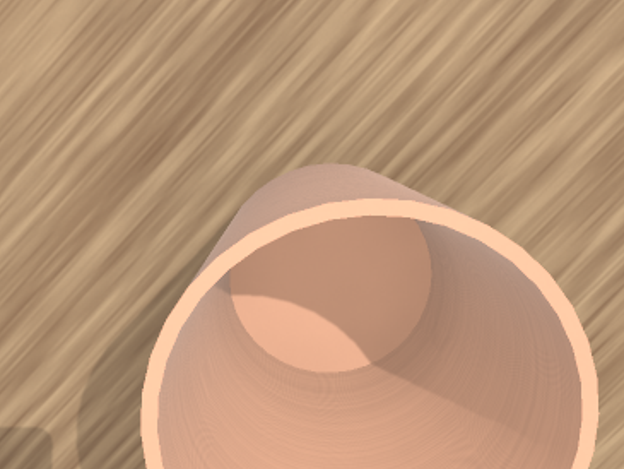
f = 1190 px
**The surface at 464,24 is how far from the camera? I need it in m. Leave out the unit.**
0.299

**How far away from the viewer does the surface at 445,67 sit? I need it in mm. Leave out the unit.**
302

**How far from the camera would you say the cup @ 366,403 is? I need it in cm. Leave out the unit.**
29.8

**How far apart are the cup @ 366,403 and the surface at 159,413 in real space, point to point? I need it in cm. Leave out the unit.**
9.3

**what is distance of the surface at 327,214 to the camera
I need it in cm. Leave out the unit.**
20.7

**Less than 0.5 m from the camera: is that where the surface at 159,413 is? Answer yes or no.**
yes

